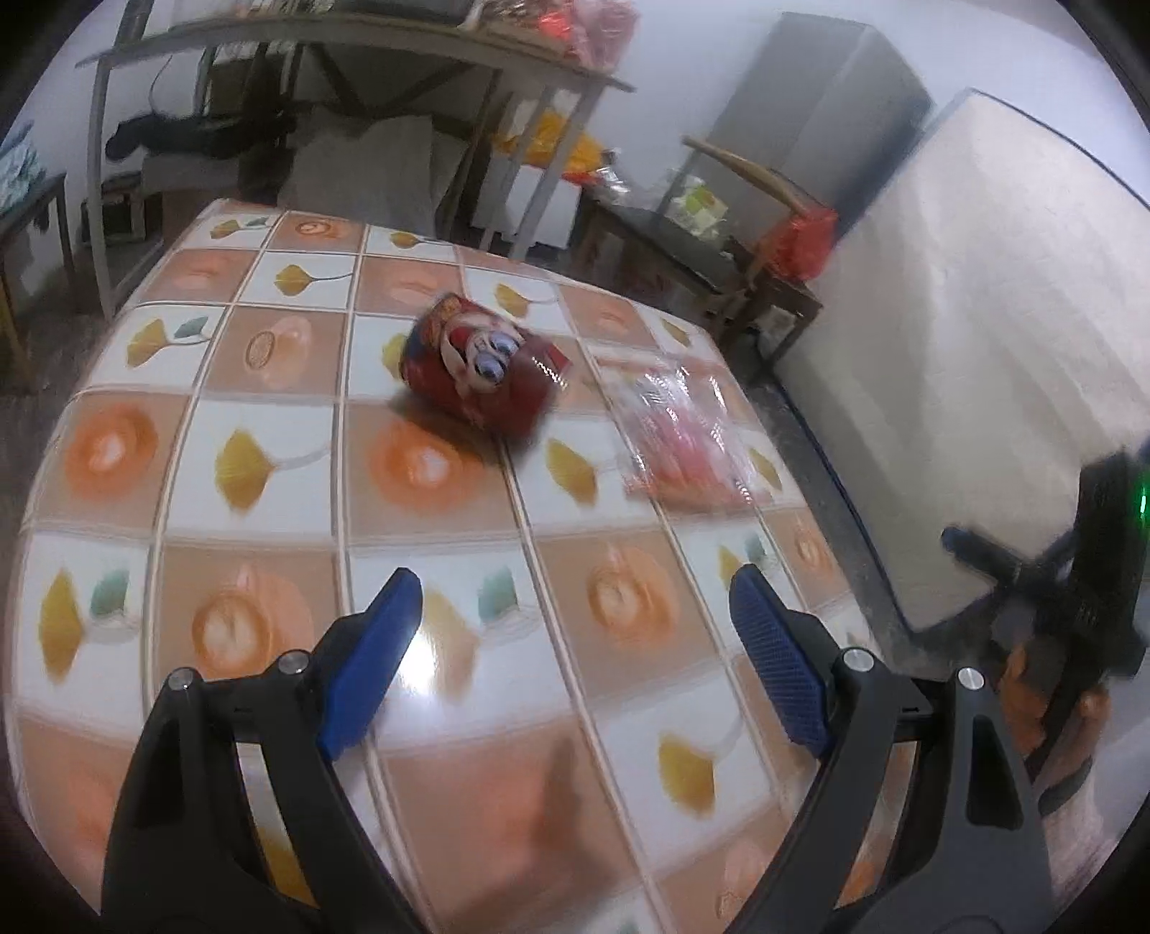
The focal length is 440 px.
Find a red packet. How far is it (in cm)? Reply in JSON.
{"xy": [473, 361], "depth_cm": 22.7}
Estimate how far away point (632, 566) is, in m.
0.25
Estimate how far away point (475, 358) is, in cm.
22.7
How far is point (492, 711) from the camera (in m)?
0.17
